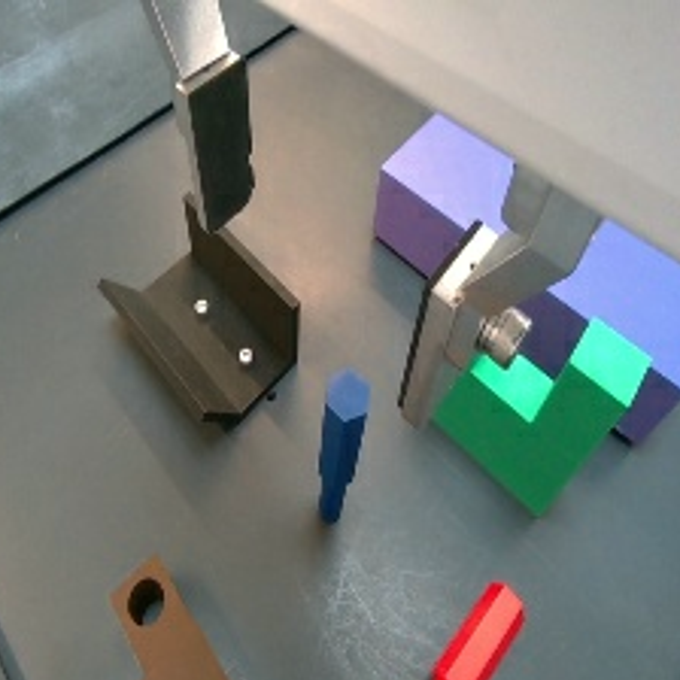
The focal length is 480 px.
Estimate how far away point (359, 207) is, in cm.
42.8
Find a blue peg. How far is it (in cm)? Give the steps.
Location: (344, 444)
Opposite edges: (322, 445), (358, 450)
Size in the image = √((358 − 322)² + (450 − 445)²) = 36 px
Actual size ≈ 1.8 cm
Depth = focal length × actual size / size in the image = 480 × 1.8 / 36 = 24.0 cm
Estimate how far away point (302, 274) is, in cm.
39.3
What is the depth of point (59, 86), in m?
0.44
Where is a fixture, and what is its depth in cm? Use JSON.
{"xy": [210, 323], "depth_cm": 36.3}
